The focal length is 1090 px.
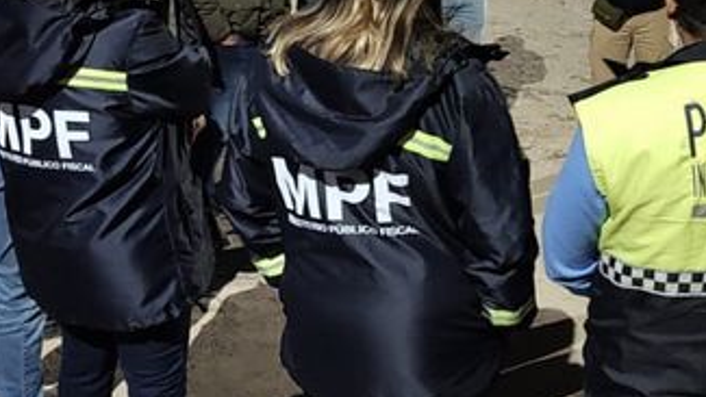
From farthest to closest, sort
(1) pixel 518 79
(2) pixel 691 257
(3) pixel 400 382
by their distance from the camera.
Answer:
1. (1) pixel 518 79
2. (3) pixel 400 382
3. (2) pixel 691 257

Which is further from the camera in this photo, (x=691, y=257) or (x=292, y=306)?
(x=292, y=306)

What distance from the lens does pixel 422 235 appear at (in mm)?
2399

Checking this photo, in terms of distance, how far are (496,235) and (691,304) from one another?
48cm

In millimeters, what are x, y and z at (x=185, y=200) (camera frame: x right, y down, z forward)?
(-454, 6, 3061)

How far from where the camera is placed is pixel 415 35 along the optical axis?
2387 millimetres

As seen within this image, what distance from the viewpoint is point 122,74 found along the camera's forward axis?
9.24ft

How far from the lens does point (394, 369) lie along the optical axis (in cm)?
243

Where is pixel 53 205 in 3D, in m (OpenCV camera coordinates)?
(-0.78, 0.02, 2.95)

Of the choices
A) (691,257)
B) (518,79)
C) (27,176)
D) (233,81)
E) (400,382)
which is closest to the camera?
(691,257)

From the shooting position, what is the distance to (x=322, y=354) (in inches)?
100

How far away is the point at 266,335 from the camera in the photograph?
463 cm

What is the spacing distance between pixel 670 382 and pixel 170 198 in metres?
1.50

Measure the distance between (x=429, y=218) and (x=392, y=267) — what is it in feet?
0.45

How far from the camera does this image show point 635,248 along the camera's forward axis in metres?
2.05

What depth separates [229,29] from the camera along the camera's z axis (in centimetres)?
518

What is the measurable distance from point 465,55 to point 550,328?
7.98ft

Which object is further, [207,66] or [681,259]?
[207,66]

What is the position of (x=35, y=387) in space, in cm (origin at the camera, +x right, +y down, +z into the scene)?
(-104, 63, 374)

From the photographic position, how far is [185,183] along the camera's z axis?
3082 mm

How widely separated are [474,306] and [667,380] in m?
0.53

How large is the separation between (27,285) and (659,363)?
1.84 m

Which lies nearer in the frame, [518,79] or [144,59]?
[144,59]
